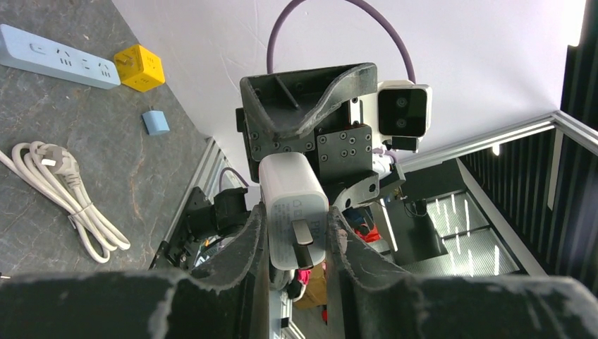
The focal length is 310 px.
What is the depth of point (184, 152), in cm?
70.8
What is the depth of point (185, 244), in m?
0.597
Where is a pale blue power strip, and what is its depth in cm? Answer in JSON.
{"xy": [60, 57], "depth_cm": 42.7}
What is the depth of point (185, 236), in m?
0.605
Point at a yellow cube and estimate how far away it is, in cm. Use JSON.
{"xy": [139, 67], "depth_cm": 55.7}
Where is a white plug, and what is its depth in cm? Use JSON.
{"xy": [295, 212], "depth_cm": 13.1}
